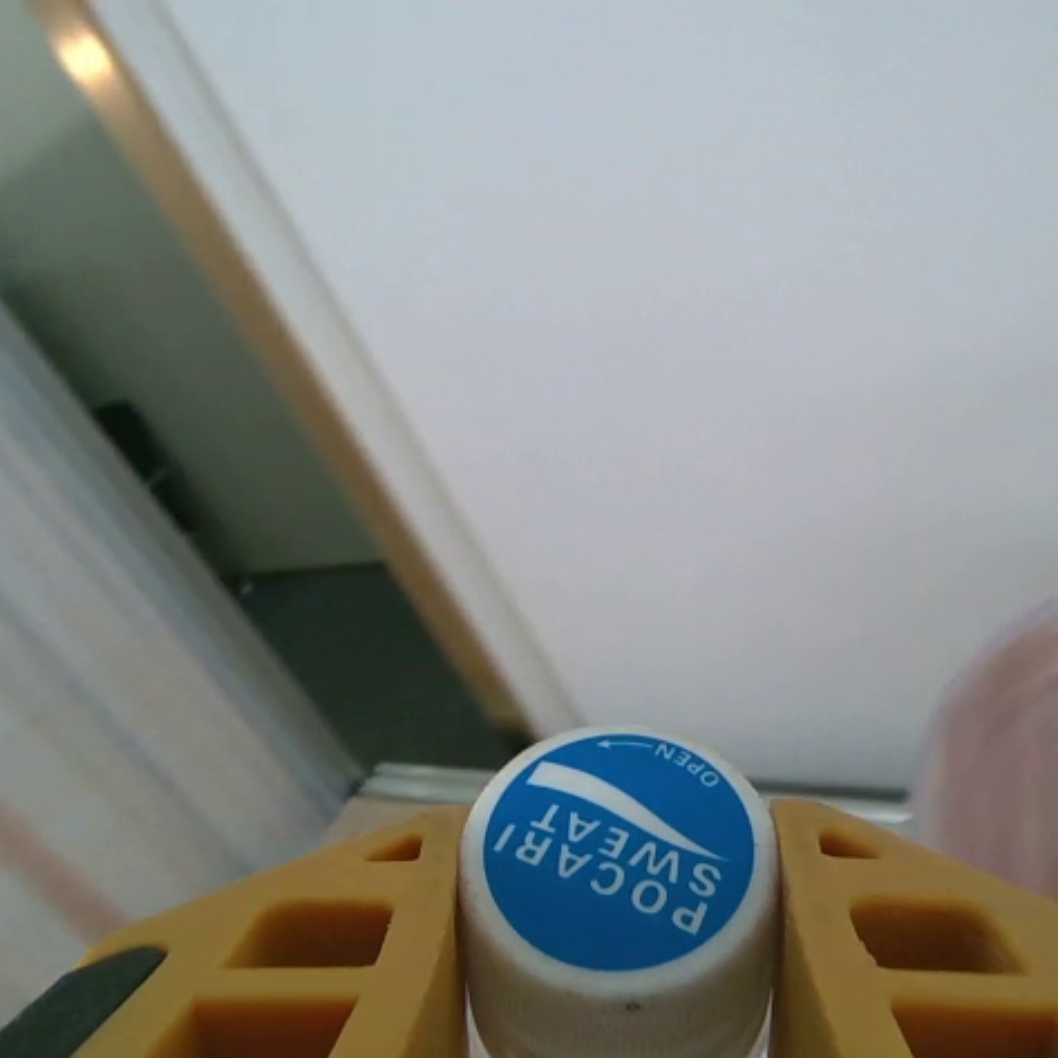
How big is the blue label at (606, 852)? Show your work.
Real size ≈ 2.3 cm
Edge pixels: (486, 852), (752, 852)
Size in the image = 752 − 486 = 266 px
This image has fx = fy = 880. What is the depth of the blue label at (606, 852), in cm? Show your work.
Distance from the camera = focal length × real size ÷ size in the image = 880 × 2.3 ÷ 266 = 7.6 cm
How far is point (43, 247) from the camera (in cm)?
306.9
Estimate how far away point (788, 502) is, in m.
0.606
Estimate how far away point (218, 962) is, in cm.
6.2
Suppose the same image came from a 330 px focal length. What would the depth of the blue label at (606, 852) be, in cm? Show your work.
Distance from the camera = focal length × real size ÷ size in the image = 330 × 2.3 ÷ 266 = 2.9 cm
